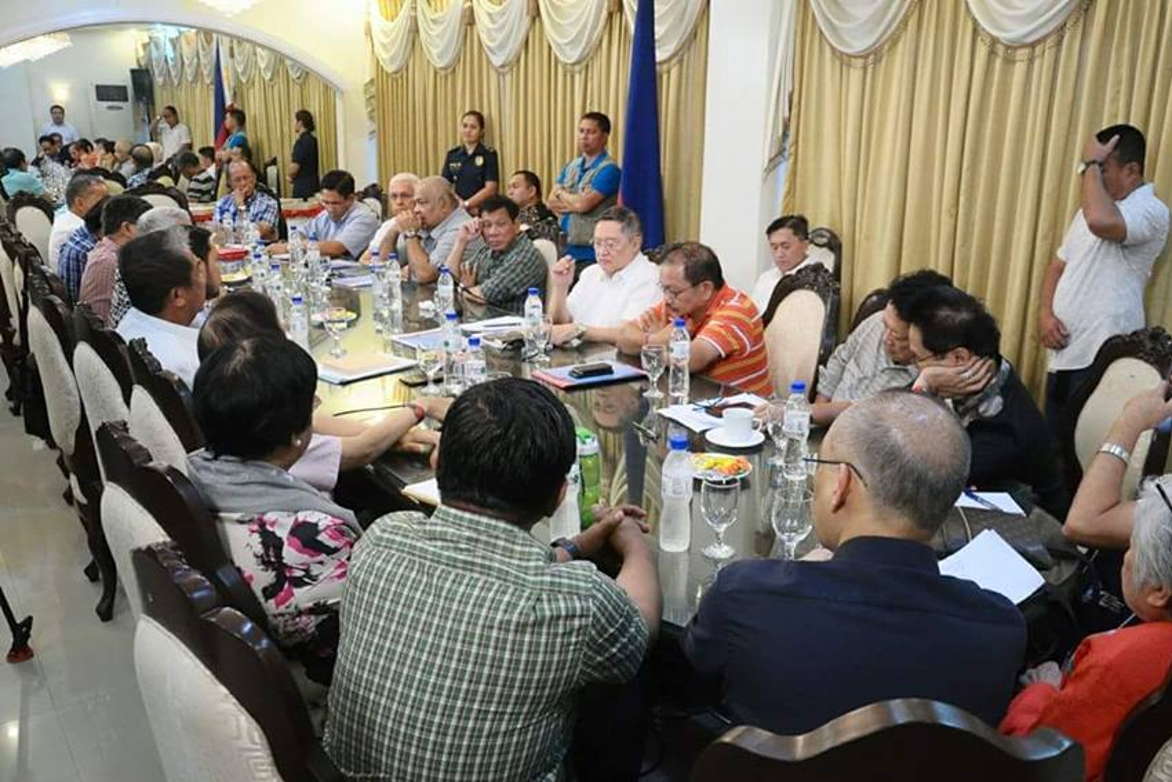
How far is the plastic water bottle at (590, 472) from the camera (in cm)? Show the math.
Opposite edges: (584, 427), (588, 524)
Real span: about 20.4 cm
Span in pixels = sqrt((588 - 584)^2 + (524 - 427)^2) = 97 px
Focal length: about 930 px
Depth = focal length * real span / span in pixels = 930 * 20.4 / 97 = 195.6 cm
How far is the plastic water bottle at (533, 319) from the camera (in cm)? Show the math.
Opposite edges: (533, 287), (532, 359)
Real span: about 25.4 cm
Span in pixels = sqrt((533 - 532)^2 + (359 - 287)^2) = 72 px
Depth = focal length * real span / span in pixels = 930 * 25.4 / 72 = 328.1 cm
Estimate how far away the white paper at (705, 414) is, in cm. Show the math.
Opposite edges: (665, 418), (767, 401)
Real span: about 28.4 cm
Span in pixels = sqrt((767 - 665)^2 + (418 - 401)^2) = 103 px
Depth = focal length * real span / span in pixels = 930 * 28.4 / 103 = 256.4 cm
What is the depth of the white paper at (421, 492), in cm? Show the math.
Opposite edges: (401, 493), (439, 493)
Real span: about 8.5 cm
Span in pixels = 439 - 401 = 38 px
Depth = focal length * real span / span in pixels = 930 * 8.5 / 38 = 208.0 cm
